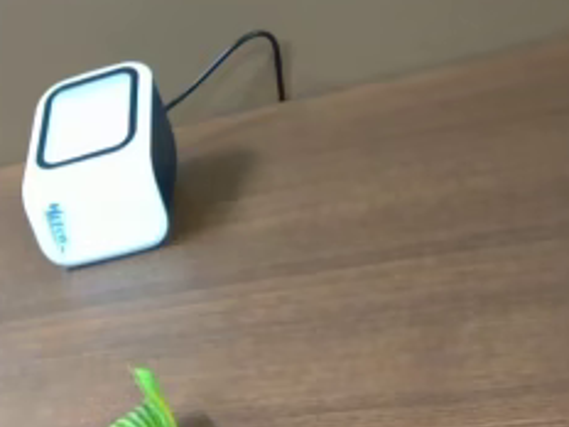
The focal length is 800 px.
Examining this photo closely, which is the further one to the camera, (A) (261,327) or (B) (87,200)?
(B) (87,200)

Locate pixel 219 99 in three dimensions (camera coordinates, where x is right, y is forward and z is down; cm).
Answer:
(-5.4, 64.2, -9.3)

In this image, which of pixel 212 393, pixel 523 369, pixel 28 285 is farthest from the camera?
pixel 28 285

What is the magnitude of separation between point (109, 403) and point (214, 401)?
0.057 meters

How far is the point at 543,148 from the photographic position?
470 millimetres

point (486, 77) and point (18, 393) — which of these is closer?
point (18, 393)

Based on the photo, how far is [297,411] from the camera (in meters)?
0.357

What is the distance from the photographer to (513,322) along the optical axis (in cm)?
36.2

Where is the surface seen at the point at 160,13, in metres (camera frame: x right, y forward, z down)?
(-0.097, 0.604, -0.156)

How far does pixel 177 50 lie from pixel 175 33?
1.5 cm

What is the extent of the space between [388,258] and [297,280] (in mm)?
49

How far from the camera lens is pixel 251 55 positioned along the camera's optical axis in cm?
61.6

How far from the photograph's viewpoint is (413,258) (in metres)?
0.420

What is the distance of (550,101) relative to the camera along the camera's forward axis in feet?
1.672

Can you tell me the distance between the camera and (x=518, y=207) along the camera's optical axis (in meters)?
0.430

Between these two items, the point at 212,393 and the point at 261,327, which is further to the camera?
the point at 261,327

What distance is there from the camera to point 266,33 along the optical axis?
1.984 feet

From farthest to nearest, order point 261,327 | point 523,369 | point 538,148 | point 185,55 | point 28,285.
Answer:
1. point 185,55
2. point 28,285
3. point 538,148
4. point 261,327
5. point 523,369

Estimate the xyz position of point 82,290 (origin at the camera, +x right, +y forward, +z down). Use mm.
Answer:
(-125, 489, 47)

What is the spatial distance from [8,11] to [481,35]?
371mm

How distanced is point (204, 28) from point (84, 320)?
25.7 centimetres

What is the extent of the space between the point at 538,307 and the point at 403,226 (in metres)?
0.098

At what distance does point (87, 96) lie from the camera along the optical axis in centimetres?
53.3
